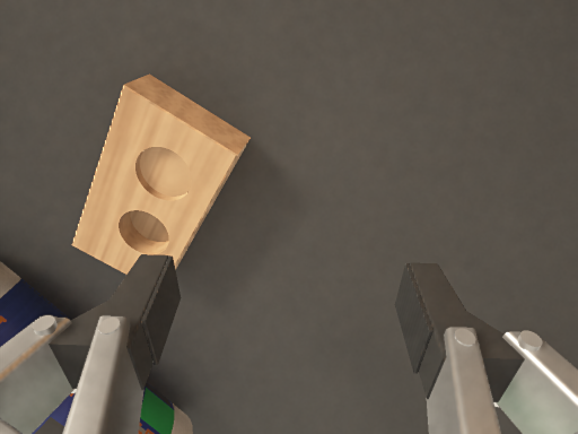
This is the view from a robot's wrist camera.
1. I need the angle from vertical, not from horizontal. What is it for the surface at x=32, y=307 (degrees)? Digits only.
24
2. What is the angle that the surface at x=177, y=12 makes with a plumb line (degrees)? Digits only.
90
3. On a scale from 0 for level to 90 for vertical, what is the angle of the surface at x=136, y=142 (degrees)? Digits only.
0
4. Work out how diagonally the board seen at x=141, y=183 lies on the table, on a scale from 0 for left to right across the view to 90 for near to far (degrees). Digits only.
59
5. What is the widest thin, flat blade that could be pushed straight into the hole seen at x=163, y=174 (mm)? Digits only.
20
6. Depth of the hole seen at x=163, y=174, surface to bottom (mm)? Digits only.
3
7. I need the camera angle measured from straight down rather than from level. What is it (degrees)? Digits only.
32
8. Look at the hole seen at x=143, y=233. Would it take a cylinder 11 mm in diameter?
Yes
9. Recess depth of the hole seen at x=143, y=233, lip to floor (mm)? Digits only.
9
